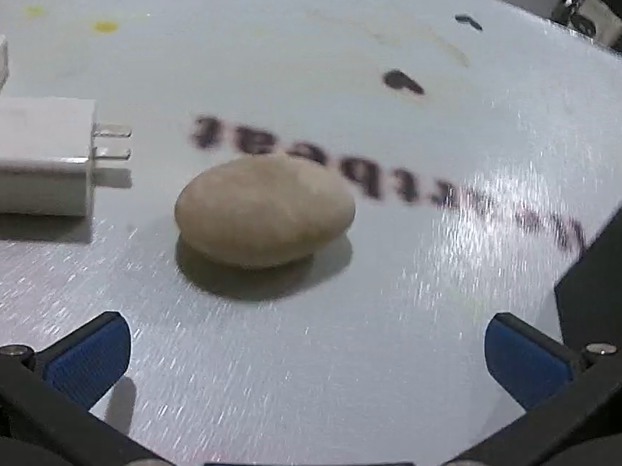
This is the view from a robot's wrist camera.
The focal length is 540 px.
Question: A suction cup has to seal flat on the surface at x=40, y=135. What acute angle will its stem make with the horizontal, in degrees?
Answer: 90 degrees

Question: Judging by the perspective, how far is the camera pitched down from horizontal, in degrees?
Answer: 46 degrees

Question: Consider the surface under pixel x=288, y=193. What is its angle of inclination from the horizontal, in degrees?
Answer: 12 degrees

